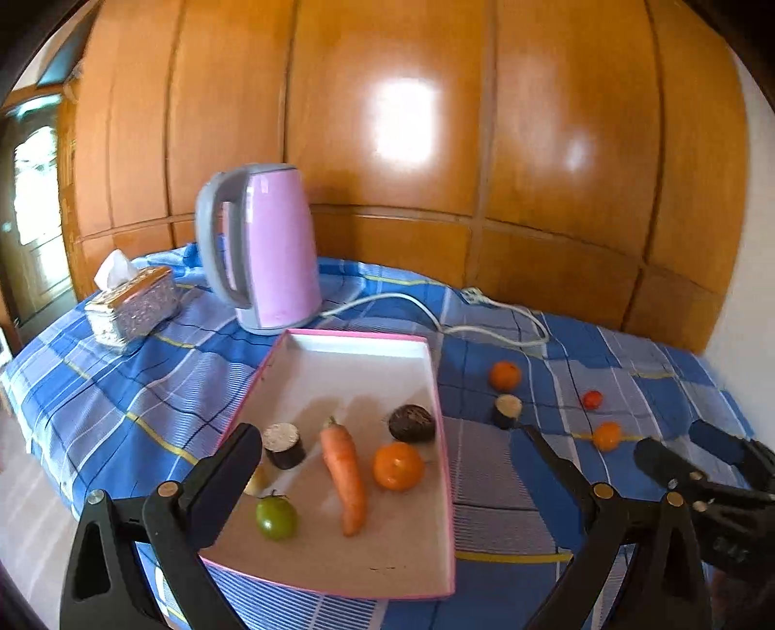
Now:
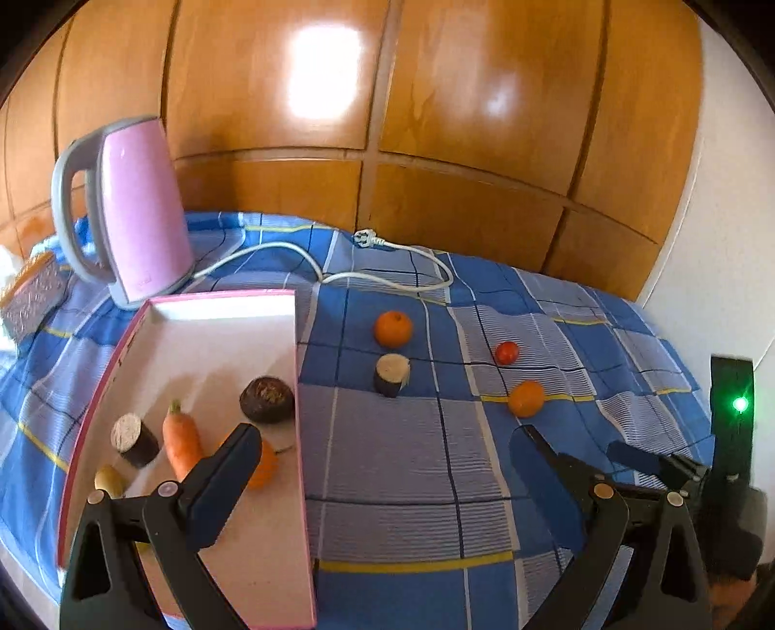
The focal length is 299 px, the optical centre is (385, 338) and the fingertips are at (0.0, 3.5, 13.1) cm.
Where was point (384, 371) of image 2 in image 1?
[503, 408]
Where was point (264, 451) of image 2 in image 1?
[413, 462]
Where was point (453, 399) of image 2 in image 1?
[551, 434]
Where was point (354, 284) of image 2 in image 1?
[469, 337]
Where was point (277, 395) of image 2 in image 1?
[424, 419]
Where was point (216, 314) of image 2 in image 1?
[355, 350]
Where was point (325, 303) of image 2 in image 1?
[448, 351]
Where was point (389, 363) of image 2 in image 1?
[506, 402]
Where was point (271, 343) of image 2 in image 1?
[410, 379]
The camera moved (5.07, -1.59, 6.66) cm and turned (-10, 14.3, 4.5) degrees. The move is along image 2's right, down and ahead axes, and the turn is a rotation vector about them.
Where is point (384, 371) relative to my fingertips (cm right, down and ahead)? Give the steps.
Same point in image 1: (503, 408)
Lens distortion: too large to triangulate
Depth by eye ≈ 25.5 cm
Right of the camera = (x - centre x) × depth / focal length = (384 - 385) × 25.5 / 299 = -0.1 cm
Down from the camera = (y - centre y) × depth / focal length = (371 - 338) × 25.5 / 299 = 2.8 cm
From the fingertips = (right, down, depth) - fingertips = (-0.1, 2.8, 25.5) - (0.0, 3.5, 13.1) = (-0.1, -0.7, 12.4) cm
Between the fingers? no
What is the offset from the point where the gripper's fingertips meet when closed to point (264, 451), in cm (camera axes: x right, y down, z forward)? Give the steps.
Same point in image 1: (413, 462)
Lens distortion: too large to triangulate
Depth by eye ≈ 16.7 cm
Right of the camera ≈ -7.6 cm
Down from the camera ≈ 7.1 cm
From the fingertips = (right, down, depth) - fingertips = (-7.6, 7.1, 16.7) - (0.0, 3.5, 13.1) = (-7.6, 3.6, 3.6) cm
Between the fingers? no
